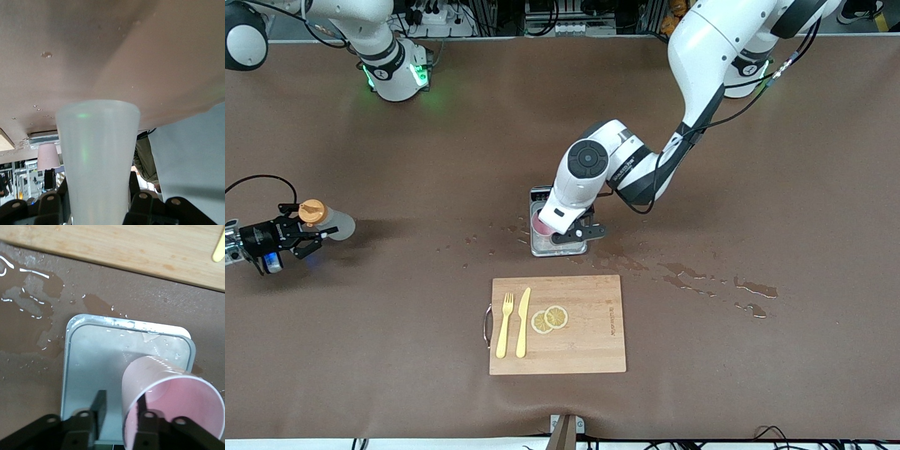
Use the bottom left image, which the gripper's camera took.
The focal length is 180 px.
**How far would the fingers have to move in a straight line to touch the cup @ [171, 405]? I need it in inches. Leave out the unit.**
2.4

